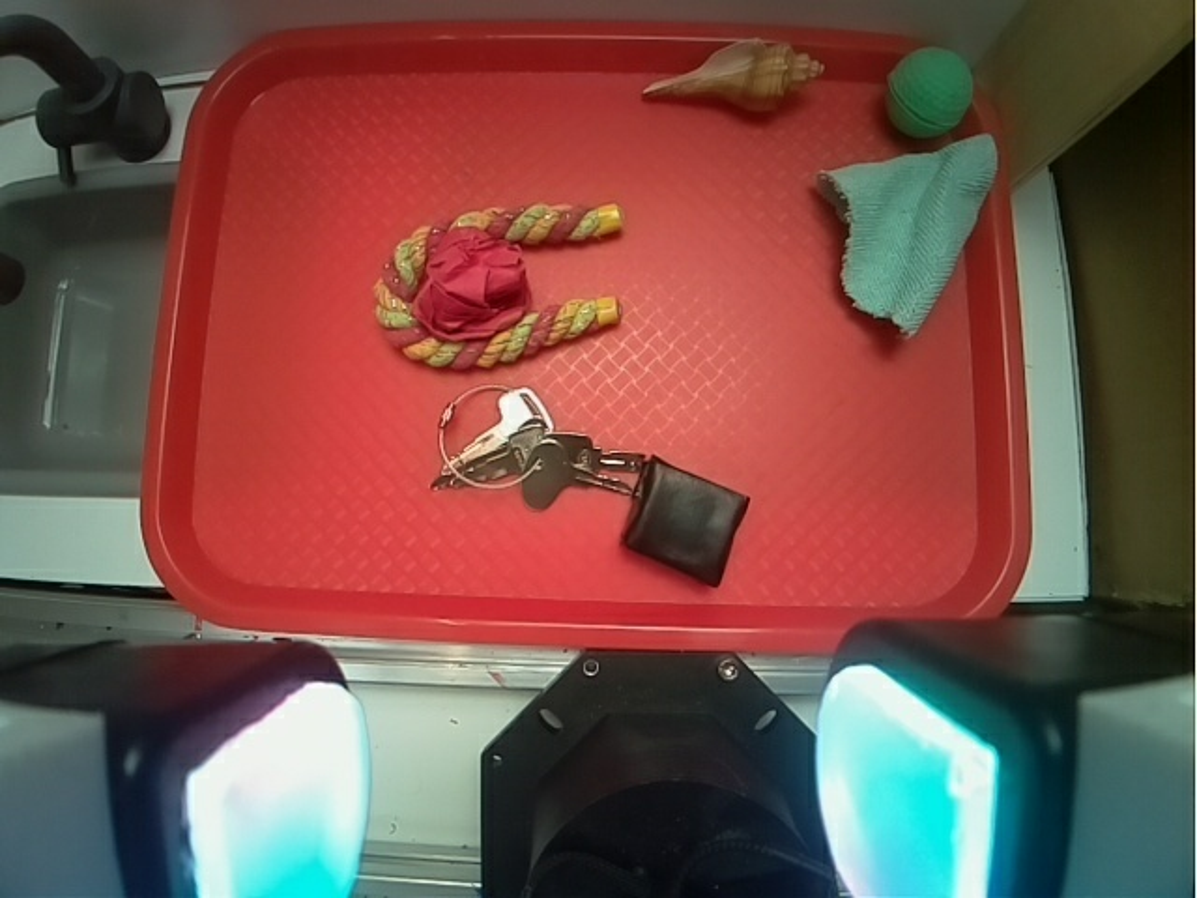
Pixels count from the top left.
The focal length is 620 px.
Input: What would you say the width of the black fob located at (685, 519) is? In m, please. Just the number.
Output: 0.046
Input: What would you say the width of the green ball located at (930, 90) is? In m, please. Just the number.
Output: 0.041
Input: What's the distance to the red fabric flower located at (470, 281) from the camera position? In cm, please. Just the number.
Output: 27.8
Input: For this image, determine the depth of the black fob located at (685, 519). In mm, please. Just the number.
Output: 268
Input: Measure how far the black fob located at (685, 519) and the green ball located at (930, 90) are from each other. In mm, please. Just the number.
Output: 232
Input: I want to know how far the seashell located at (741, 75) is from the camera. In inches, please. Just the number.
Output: 11.3
